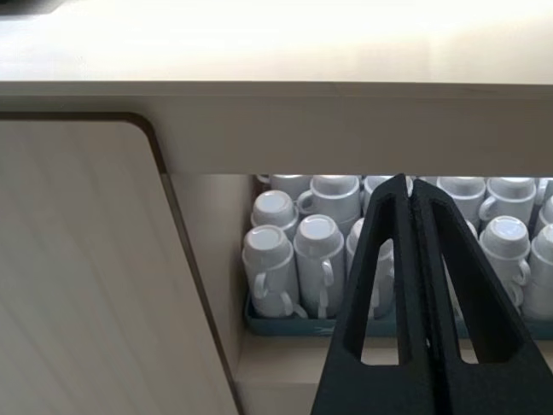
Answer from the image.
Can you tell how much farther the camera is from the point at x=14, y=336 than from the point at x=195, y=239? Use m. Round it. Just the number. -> 0.13
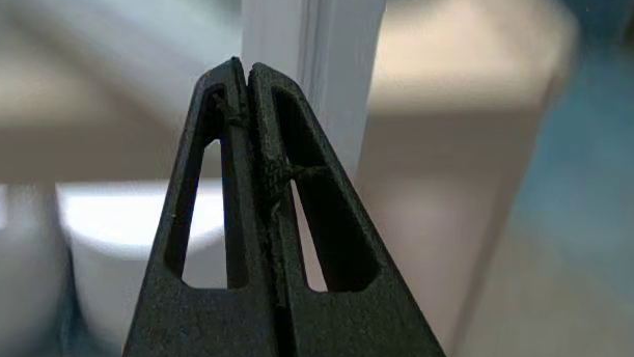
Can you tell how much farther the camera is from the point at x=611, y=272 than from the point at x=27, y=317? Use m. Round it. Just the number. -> 0.78
